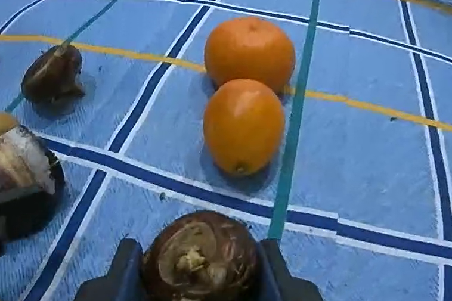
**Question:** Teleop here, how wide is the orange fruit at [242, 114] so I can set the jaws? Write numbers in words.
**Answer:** Thirty-three millimetres

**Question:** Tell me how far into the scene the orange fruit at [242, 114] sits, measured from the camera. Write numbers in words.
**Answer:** One hundred forty-one millimetres

